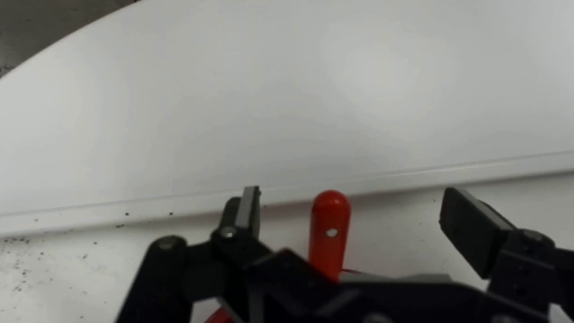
depth to pixel (340,76): 9.6 inches
the red spoon @ (329,244) depth: 7.4 inches
pixel (43,246) distance to camera: 8.8 inches
pixel (457,71) depth: 9.8 inches
